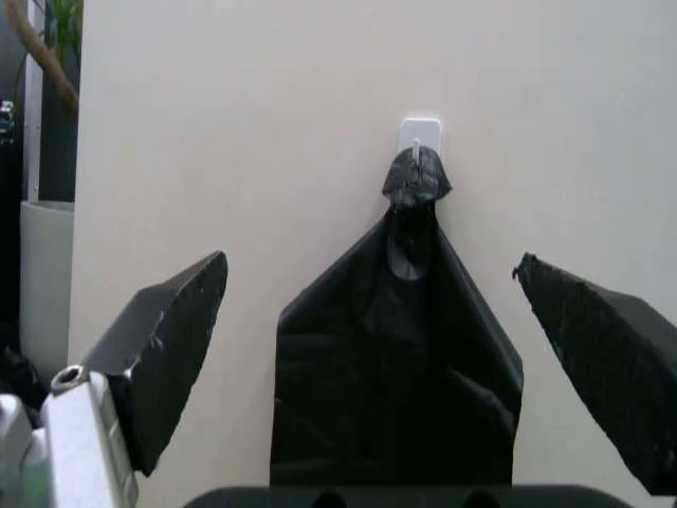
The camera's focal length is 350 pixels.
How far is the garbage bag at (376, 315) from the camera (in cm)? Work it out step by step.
Actual size ~ 23.0 cm
Opposite edges: (281, 314), (494, 318)
Size in the image = sqrt((494 - 281)**2 + (318 - 314)**2) = 213 px
Depth = focal length * actual size / size in the image = 350 * 23.0 / 213 = 37.8 cm
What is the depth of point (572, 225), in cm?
35.7
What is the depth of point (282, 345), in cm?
39.5
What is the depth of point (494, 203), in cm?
38.4
